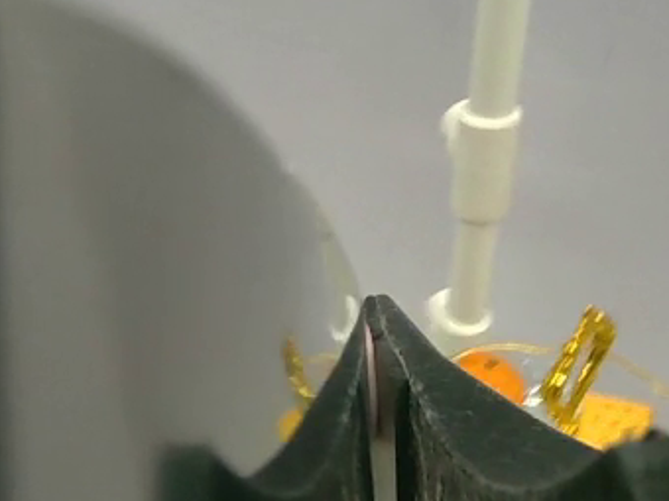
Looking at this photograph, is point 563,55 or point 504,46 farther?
point 563,55

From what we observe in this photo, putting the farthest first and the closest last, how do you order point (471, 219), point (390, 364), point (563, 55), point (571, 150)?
point (571, 150) → point (563, 55) → point (471, 219) → point (390, 364)

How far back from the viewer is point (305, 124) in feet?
1.959

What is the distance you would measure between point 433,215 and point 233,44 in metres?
0.202

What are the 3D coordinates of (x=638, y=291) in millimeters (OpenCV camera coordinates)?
(216, 29, 555)

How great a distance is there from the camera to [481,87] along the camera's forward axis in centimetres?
40.6

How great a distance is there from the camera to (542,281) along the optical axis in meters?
0.587

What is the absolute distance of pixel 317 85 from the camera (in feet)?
1.873

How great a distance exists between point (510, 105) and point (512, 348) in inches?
10.70

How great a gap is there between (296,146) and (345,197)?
0.187 ft

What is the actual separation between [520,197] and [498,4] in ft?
0.671

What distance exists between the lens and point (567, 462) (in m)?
0.072

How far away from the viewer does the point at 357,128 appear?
1.893 ft

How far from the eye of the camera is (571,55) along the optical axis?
482mm

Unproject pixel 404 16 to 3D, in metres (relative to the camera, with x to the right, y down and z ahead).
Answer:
(0.046, -0.156, 0.507)

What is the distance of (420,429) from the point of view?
0.088m

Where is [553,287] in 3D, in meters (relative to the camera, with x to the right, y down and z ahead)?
(0.164, 0.027, 0.586)

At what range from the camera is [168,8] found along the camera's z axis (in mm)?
591

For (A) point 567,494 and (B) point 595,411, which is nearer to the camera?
(A) point 567,494

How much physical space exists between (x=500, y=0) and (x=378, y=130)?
0.204 m

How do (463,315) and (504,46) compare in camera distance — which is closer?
(504,46)

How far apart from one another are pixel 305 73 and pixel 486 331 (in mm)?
228

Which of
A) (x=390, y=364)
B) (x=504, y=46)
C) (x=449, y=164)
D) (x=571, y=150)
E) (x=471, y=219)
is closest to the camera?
(x=390, y=364)
